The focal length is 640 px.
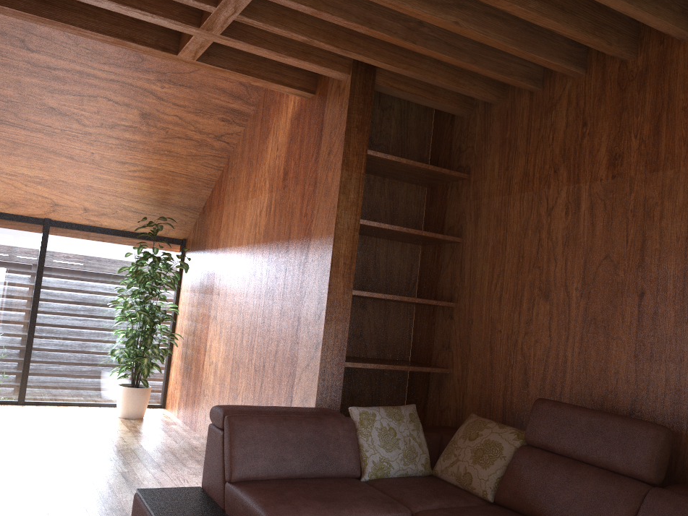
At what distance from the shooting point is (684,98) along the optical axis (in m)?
2.60

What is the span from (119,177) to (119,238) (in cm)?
78

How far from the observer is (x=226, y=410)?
2.81 m

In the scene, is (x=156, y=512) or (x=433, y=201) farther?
(x=433, y=201)

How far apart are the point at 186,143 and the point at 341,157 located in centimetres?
199

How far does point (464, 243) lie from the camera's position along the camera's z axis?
3.71 metres

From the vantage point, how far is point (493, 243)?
350 centimetres

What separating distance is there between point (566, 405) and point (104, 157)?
3815mm

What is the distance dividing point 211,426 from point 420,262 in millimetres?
1762

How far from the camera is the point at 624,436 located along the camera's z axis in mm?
2374

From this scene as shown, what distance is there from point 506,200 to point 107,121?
9.53 feet

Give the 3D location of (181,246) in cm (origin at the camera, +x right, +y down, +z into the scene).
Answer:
(-151, -11, 597)

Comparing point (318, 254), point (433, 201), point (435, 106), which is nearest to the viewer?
point (318, 254)

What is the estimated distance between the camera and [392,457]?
2.93 metres

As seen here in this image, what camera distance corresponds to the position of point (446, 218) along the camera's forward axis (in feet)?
12.8

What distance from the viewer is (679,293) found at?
251 centimetres

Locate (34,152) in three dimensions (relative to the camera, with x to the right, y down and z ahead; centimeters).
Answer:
(-229, -78, 475)

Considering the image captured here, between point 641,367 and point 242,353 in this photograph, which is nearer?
point 641,367

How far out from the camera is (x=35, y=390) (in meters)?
5.35

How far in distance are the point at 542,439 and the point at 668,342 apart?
0.63m

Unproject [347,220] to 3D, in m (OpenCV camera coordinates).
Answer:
(0.02, -0.20, 3.36)

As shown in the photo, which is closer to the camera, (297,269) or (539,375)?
(539,375)

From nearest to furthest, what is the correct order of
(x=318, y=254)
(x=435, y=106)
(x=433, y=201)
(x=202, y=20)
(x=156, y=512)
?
(x=156, y=512)
(x=202, y=20)
(x=318, y=254)
(x=435, y=106)
(x=433, y=201)
